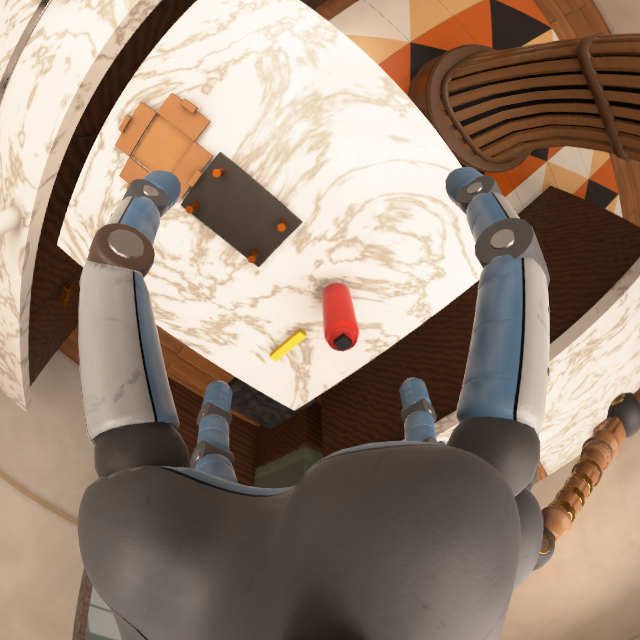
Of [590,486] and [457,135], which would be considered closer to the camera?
[590,486]

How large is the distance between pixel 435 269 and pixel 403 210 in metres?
0.166

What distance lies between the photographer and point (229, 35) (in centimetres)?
31.8

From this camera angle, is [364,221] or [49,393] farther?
[49,393]

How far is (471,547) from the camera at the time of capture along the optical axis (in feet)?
0.070

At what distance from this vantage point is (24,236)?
413mm

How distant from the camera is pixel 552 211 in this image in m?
1.127

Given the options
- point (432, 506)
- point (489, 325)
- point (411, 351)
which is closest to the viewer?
point (432, 506)

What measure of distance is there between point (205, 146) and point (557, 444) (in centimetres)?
227.4

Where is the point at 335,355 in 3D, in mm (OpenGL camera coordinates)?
(42, -96, -768)

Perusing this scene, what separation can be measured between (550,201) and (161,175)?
1857 mm

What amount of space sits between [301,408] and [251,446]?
1207 millimetres

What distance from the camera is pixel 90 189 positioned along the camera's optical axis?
1.518 ft

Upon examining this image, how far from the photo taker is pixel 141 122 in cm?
39.2

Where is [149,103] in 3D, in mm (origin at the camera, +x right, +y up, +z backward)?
(-338, 429, -379)

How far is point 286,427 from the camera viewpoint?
6.979 feet

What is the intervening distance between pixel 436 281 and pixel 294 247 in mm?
342

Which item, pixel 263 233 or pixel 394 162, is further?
pixel 263 233

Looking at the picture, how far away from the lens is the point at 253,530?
3.7 centimetres

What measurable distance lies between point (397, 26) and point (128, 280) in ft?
5.205

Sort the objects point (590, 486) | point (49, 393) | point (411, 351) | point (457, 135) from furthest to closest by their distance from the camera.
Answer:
point (49, 393) > point (411, 351) > point (457, 135) > point (590, 486)

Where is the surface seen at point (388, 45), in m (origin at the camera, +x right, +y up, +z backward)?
(0.315, 1.264, -0.855)

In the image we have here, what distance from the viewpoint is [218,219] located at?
534 mm
